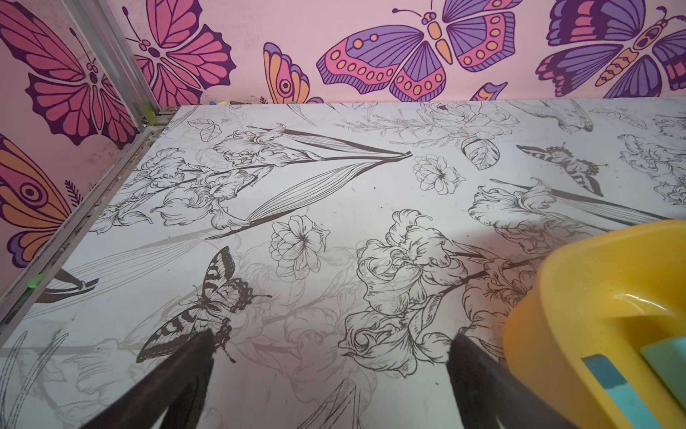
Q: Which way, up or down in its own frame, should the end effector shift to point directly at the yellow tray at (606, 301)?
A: Down.
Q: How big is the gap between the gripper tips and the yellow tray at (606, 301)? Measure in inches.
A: About 8.7 in.
